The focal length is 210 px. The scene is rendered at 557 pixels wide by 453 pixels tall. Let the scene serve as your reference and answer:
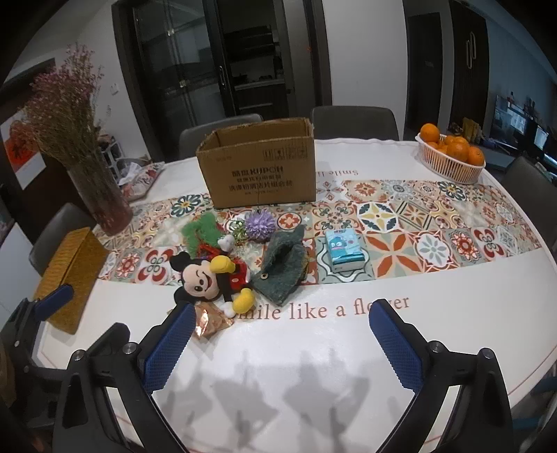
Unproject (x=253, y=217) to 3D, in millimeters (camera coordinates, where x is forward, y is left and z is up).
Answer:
(374, 49, 39)

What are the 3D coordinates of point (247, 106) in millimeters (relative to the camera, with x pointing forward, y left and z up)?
(2950, 556, 2151)

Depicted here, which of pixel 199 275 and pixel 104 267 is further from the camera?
pixel 104 267

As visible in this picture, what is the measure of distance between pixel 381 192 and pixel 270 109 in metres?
3.231

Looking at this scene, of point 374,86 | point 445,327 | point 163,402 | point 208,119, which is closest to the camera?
point 163,402

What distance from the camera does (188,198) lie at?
55.1 centimetres

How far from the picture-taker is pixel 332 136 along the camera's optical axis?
0.745 metres

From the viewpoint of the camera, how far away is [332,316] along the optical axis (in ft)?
0.930

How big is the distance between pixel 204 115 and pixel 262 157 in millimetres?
1507

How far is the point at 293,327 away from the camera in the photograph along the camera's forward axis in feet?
0.923

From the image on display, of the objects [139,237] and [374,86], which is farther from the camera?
[374,86]

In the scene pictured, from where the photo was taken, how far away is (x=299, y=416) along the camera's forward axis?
19.5 cm

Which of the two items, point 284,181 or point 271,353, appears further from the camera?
point 284,181

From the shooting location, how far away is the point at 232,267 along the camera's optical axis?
28.8 cm

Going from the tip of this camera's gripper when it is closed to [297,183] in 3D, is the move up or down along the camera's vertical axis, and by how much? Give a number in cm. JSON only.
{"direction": "up", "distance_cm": 15.3}

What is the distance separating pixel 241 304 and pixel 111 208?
19.57 inches

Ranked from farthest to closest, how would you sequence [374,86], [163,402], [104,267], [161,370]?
[374,86], [104,267], [163,402], [161,370]

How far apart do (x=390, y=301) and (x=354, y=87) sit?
1.504 m

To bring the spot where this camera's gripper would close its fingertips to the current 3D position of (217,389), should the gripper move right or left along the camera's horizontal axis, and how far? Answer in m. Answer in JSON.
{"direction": "left", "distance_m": 0.087}

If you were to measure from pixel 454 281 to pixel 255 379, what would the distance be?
0.355m

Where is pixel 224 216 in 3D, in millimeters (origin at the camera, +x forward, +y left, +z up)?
(469, 128, 54)

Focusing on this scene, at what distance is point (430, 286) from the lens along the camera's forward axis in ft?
0.936

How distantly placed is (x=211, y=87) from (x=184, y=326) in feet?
5.836

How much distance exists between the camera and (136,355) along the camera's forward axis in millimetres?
62

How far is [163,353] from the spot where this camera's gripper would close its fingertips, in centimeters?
7.8

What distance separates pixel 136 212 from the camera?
1.836 ft

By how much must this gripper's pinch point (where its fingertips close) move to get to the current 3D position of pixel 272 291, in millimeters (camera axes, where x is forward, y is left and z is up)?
(159, 14, -33)
